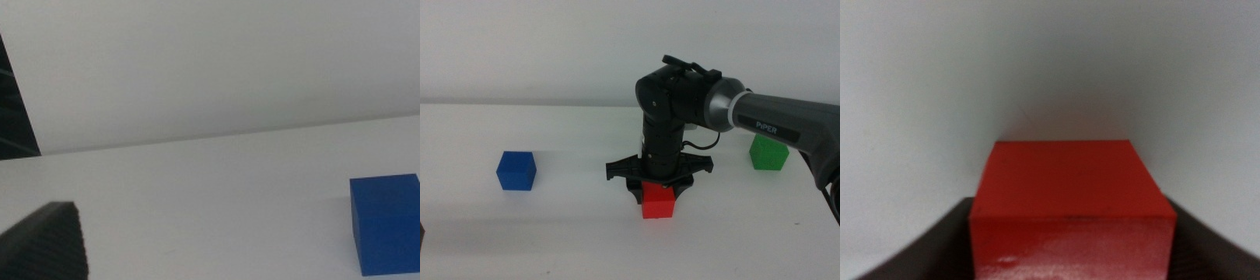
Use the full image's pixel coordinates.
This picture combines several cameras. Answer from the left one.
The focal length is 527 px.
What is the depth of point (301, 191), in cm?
48.0
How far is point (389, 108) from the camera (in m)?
0.644
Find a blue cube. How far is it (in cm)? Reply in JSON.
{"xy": [392, 224], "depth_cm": 35.3}
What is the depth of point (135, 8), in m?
0.586
